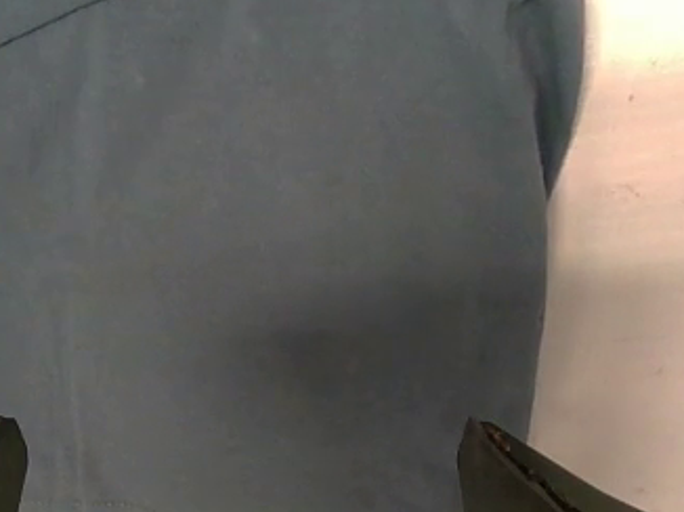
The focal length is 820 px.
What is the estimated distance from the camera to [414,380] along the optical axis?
21.8 centimetres

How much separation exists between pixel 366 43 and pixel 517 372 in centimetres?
8.9

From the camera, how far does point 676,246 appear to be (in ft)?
0.651

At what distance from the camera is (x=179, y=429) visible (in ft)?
0.769

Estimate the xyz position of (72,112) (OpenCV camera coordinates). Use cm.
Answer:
(-7.0, -3.7, 21.2)

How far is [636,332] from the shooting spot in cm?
20.6

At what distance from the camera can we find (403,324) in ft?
0.702

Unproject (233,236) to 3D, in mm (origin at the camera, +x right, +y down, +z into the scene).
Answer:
(-28, -5, 215)

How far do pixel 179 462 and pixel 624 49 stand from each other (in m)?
0.160

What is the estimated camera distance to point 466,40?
19.3cm

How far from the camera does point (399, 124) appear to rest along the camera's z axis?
20.0cm

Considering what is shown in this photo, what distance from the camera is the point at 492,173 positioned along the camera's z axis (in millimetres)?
199

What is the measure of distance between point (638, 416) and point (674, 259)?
4.2cm

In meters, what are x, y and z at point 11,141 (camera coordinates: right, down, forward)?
(-0.088, -0.031, 0.217)

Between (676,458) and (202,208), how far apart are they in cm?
13.8

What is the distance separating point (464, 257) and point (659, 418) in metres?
0.065

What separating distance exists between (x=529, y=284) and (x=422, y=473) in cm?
6.1

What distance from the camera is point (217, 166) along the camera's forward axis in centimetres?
21.0

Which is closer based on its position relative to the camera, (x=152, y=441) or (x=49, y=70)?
(x=49, y=70)

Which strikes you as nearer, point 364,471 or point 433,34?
point 433,34

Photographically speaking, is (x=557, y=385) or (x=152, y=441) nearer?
(x=557, y=385)
